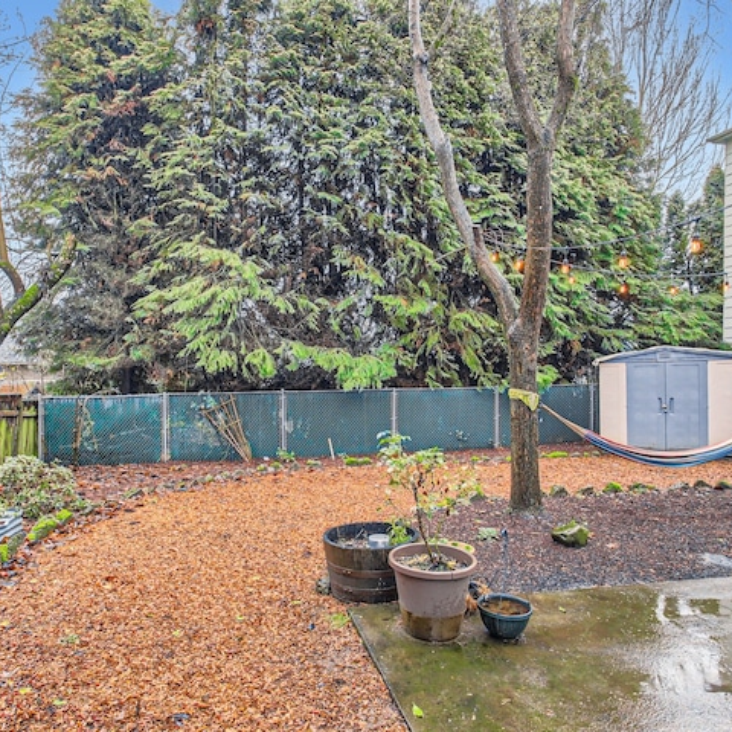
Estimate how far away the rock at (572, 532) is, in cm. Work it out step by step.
Edge pixels: (550, 534), (590, 534)
Physical size: about 28.3 cm
Size in pixels = 590 - 550 = 40 px
Focal length: about 540 px
Depth = focal length * physical size / size in pixels = 540 * 28.3 / 40 = 382.1 cm
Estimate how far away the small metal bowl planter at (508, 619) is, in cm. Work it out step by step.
Edge pixels: (477, 610), (532, 610)
Physical size: about 25.8 cm
Size in pixels = 532 - 477 = 55 px
Depth = focal length * physical size / size in pixels = 540 * 25.8 / 55 = 253.3 cm
